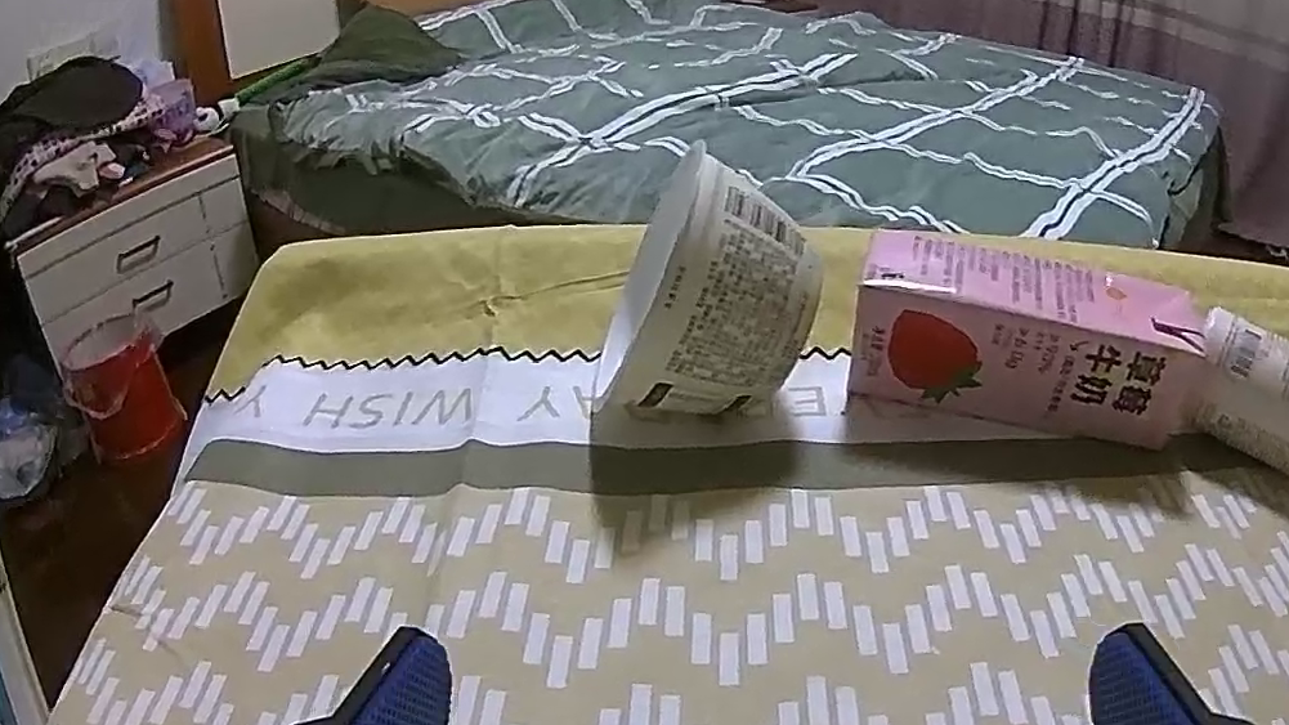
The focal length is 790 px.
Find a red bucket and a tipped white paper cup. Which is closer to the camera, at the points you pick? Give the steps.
Red bucket: at (119, 386), depth ≈ 119.3 cm
Tipped white paper cup: at (711, 296), depth ≈ 22.9 cm
Depths: 22.9 < 119.3
Closer: tipped white paper cup
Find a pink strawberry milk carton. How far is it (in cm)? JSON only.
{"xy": [1026, 354], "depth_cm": 25.4}
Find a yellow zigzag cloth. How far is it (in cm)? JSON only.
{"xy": [769, 631], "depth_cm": 19.8}
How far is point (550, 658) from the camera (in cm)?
18.7
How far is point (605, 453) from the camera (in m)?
0.252
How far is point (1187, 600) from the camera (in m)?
0.207
